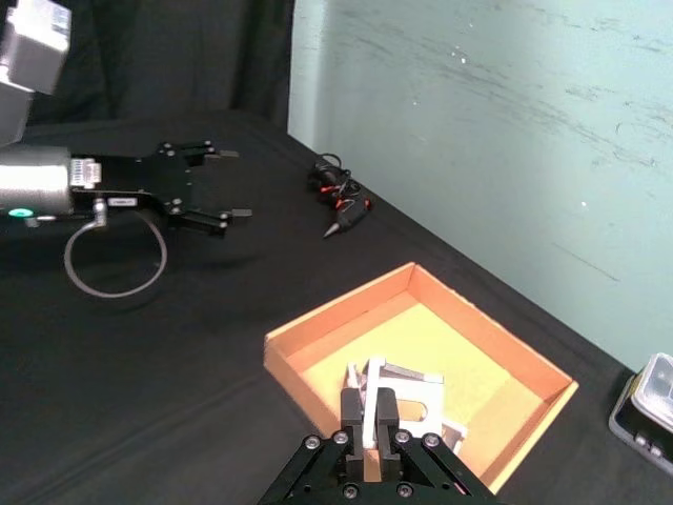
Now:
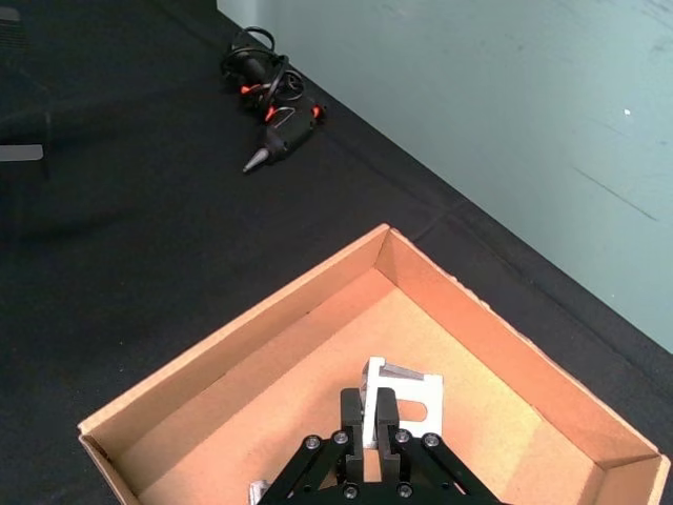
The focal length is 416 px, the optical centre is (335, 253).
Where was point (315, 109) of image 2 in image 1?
[366, 201]
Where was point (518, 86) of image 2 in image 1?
[508, 187]
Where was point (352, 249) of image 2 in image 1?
[393, 274]
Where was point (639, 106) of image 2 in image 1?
[591, 200]
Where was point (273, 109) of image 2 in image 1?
[341, 201]
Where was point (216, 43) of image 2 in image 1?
[298, 161]
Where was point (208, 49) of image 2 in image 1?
[294, 165]
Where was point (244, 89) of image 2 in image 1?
[323, 189]
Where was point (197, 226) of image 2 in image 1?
[299, 265]
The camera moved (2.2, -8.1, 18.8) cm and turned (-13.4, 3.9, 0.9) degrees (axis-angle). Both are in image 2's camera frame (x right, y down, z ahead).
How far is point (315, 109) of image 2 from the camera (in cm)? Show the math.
Match in image 1: (366, 201)
Lens distortion: small
With the camera's turn undone = (366, 201) rotated by (13.4, -3.9, -0.9) degrees = (337, 97)
Shift in x = 337 − 315 = 22 px
Pixels from centre = 337 − 335 = 2 px
Depth = (focal length × move right − pixels from centre × move ahead) / shift = (416 × 2.2 − 2 × 18.8) / 22 = (915.2 − 37.6) / 22 = 877.6 / 22 = 39.9 cm
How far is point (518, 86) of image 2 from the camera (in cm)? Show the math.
Match in image 1: (508, 187)
Lens distortion: small
With the camera's turn undone = (508, 187) rotated by (13.4, -3.9, -0.9) degrees = (484, 82)
Shift in x = 484 − 518 = -34 px
Pixels from centre = 484 − 335 = 149 px
Depth = (focal length × move right − pixels from centre × move ahead) / shift = (416 × 2.2 − 149 × 18.8) / (-34) = (915.2 − 2801.2) / (-34) = -1886 / (-34) = 55.5 cm
